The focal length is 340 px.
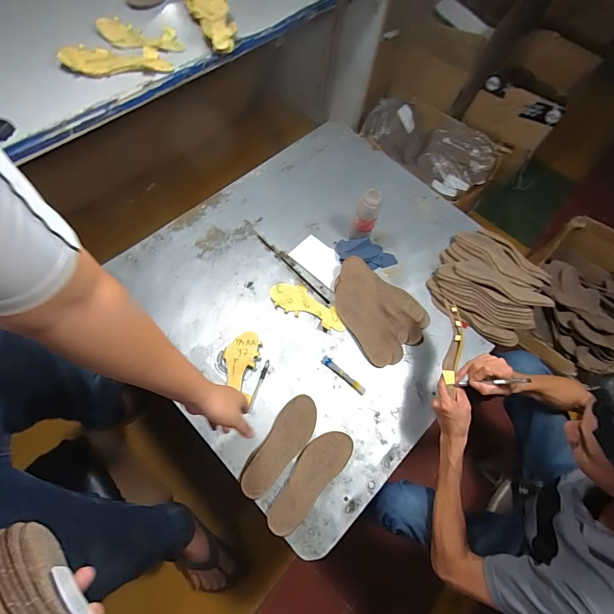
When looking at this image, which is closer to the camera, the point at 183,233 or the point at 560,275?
the point at 183,233

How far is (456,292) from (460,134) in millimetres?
932

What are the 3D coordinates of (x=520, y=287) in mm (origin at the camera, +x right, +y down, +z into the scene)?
(577, -52, 912)

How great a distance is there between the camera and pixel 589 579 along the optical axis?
0.50 m

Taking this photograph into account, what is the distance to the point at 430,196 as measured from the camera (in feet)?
3.60

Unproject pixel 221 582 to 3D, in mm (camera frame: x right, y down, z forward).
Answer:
(-259, 837, 1023)

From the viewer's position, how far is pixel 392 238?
1.04 meters

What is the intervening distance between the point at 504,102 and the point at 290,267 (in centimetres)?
131.3

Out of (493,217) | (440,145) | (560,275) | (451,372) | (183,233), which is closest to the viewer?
(451,372)

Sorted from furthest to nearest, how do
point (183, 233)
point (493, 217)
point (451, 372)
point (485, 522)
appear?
point (493, 217) → point (183, 233) → point (485, 522) → point (451, 372)

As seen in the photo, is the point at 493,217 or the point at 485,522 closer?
the point at 485,522

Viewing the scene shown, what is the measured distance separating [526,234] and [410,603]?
1.82 meters

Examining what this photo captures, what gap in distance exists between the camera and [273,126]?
68.39 inches

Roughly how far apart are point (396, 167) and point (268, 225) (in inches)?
19.42

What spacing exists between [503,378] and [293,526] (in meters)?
0.52

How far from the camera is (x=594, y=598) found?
470 mm

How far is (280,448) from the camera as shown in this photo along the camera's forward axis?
2.495ft

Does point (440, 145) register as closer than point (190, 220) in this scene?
No

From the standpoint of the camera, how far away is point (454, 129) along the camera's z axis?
4.827 ft

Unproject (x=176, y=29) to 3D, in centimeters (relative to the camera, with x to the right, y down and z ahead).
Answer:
(-34.5, -73.1, 88.9)

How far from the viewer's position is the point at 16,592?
0.29m

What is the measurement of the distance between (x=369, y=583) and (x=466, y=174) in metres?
1.57

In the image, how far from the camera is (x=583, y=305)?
3.812 ft
